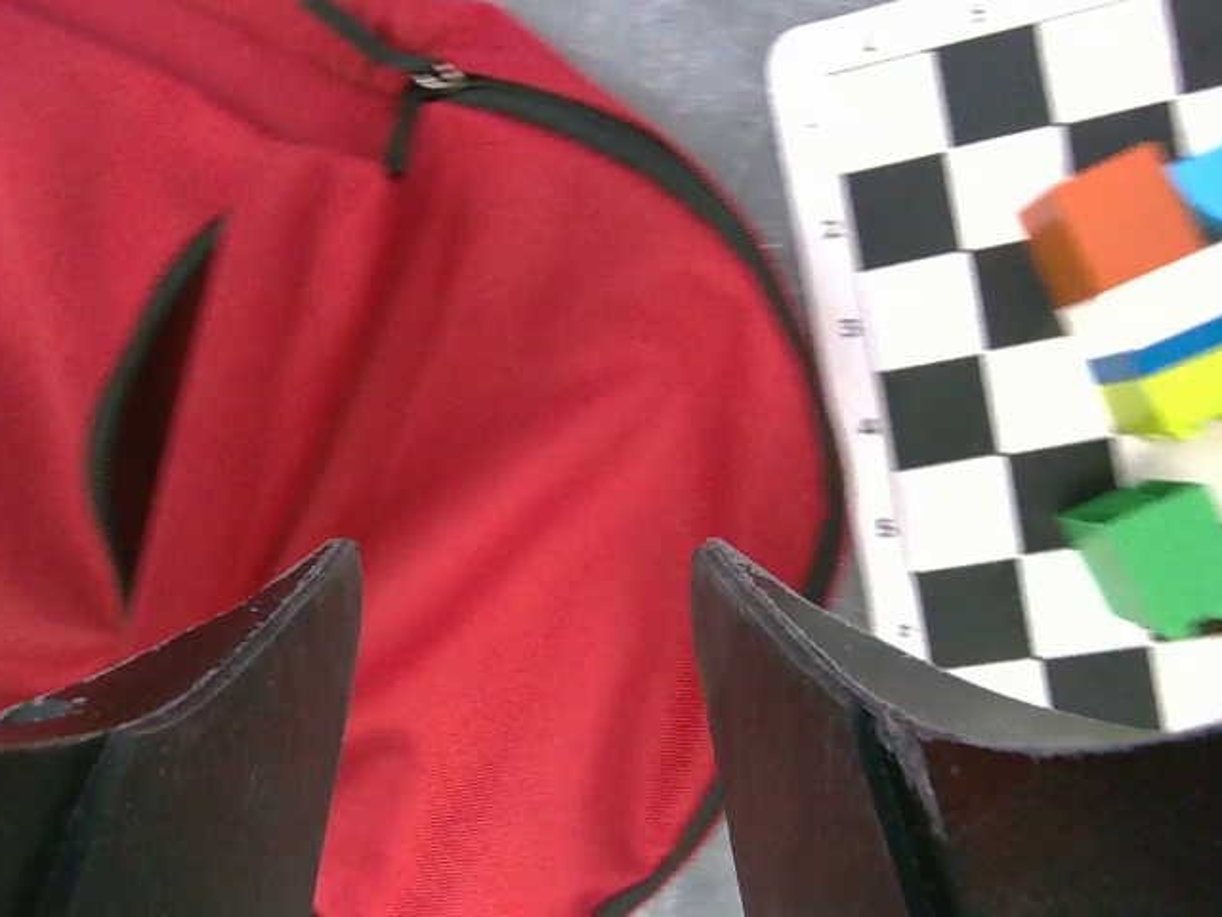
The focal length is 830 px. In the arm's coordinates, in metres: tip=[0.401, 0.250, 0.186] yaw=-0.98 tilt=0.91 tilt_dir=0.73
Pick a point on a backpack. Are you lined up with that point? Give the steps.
Backpack: pixel (226, 281)
Spot straight below the gripper: (588, 520)
Error right in the image ≈ -0.090 m
Error up in the image ≈ 0.065 m
Image right, in the arm's axes = (cos(yaw), sin(yaw)) = (cos(-0.98), sin(-0.98)) = (0.557, -0.830)
Image up, in the arm's axes = (-sin(yaw), cos(yaw)) = (0.830, 0.557)
Move = error right × image right + error up × image up = -0.090 × (0.557, -0.830) + 0.065 × (0.830, 0.557) = (0.004, 0.111) m
Target = tip + move = (0.401, 0.250) + (0.004, 0.111) = (0.405, 0.361) m
Length of the move = √(0.004² + 0.111²) = 0.111 m
Lined up (within 0.02 m)? 0.111 ≥ 0.02, so no
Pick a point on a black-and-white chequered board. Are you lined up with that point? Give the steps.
Black-and-white chequered board: pixel (951, 100)
Spot straight below the gripper: (588, 520)
Error right in the image ≈ 0.125 m
Error up in the image ≈ 0.149 m
Image right, in the arm's axes = (cos(yaw), sin(yaw)) = (cos(-0.98), sin(-0.98)) = (0.557, -0.830)
Image up, in the arm's axes = (-sin(yaw), cos(yaw)) = (0.830, 0.557)
Move = error right × image right + error up × image up = 0.125 × (0.557, -0.830) + 0.149 × (0.830, 0.557) = (0.193, -0.021) m
Target = tip + move = (0.401, 0.250) + (0.193, -0.021) = (0.594, 0.229) m
Length of the move = √(0.193² + (-0.021)²) = 0.194 m
Lined up (within 0.02 m)? 0.194 ≥ 0.02, so no
